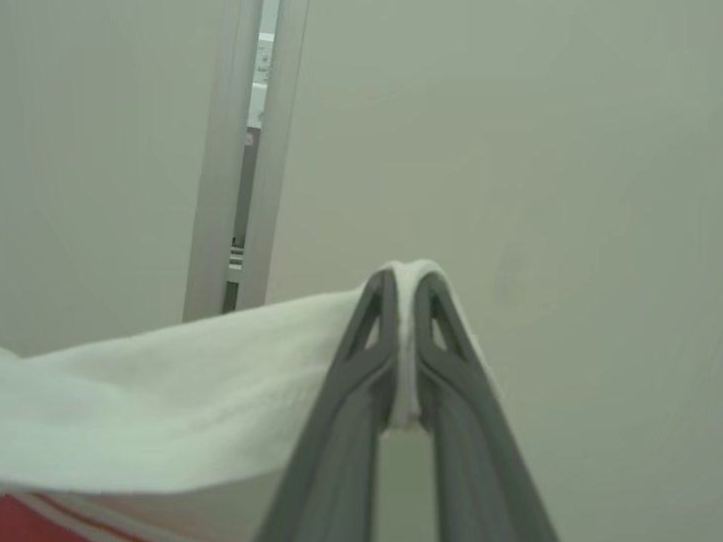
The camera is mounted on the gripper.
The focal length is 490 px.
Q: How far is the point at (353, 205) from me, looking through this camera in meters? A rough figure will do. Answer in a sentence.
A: The depth is 0.53 meters.
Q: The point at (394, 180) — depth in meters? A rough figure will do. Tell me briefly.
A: Somewhere near 0.52 meters.
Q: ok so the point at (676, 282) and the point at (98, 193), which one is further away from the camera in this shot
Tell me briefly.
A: Looks like the point at (98, 193).
